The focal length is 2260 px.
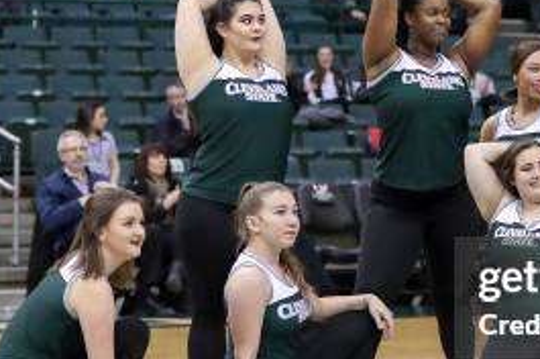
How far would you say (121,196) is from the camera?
21.3 feet

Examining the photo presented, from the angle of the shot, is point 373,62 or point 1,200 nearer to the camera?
point 373,62

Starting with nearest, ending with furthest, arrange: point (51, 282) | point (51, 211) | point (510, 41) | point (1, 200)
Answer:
point (51, 282), point (51, 211), point (1, 200), point (510, 41)

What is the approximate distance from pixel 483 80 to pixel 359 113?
94 centimetres

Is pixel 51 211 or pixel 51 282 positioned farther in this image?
pixel 51 211

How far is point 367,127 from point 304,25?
5.37ft

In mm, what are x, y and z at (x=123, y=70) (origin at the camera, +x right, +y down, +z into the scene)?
(-1059, -788, 16333)

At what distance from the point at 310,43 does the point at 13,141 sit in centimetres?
342

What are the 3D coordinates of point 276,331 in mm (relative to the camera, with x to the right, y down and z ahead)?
(19, 461, 6851)

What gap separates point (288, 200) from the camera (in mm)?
6725

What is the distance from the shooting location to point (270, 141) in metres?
6.98

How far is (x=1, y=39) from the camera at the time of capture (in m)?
16.5

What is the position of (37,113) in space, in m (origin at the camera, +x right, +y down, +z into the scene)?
(-1.59, -0.45, 15.49)

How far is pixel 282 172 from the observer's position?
703cm

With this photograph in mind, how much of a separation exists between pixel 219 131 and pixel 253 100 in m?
0.14

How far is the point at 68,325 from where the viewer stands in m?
6.47

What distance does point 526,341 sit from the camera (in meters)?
7.09

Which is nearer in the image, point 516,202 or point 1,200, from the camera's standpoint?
point 516,202

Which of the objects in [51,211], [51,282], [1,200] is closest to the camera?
[51,282]

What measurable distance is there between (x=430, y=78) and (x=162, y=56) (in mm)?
9532

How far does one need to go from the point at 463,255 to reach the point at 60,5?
10452mm

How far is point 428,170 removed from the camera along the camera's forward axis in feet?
24.0

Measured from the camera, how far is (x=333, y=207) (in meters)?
14.4
